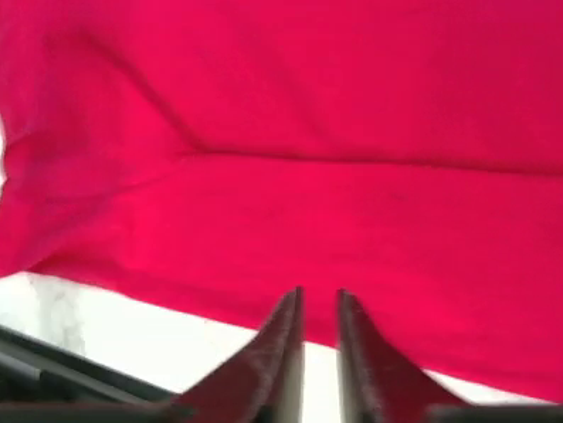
The direct distance between the surface at (x=368, y=188) and the surface at (x=497, y=352) works out to 0.121 metres.
The surface at (x=497, y=352) has a depth from the camera of 0.302 metres.
The surface at (x=383, y=203) has a depth from the camera of 0.329 metres.
From the surface at (x=480, y=337) to the surface at (x=383, y=203) it is 0.095 metres.
